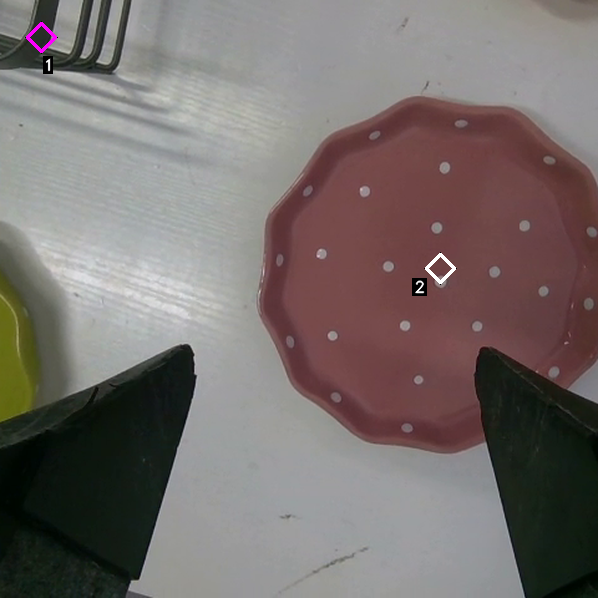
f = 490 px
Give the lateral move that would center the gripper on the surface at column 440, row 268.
Right 5.6 cm.
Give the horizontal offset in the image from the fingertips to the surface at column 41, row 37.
Left 10.7 cm.
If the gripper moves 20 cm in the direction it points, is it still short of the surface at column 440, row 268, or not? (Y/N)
N.
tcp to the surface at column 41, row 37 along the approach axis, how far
10.2 cm.
